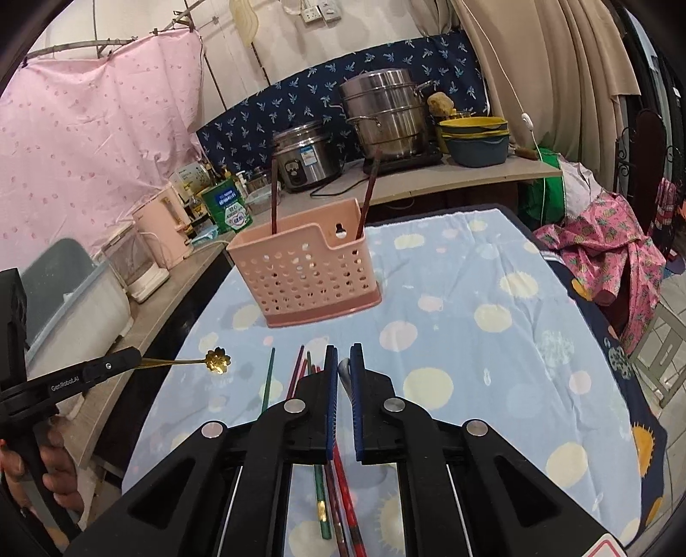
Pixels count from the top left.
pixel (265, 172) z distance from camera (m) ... 1.144
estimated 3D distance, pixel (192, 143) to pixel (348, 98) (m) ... 0.899
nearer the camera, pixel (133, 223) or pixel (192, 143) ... pixel (133, 223)
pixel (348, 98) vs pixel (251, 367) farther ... pixel (348, 98)
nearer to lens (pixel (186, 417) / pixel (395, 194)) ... pixel (186, 417)
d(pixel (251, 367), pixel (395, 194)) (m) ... 0.555
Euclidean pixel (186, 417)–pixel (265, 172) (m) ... 1.129
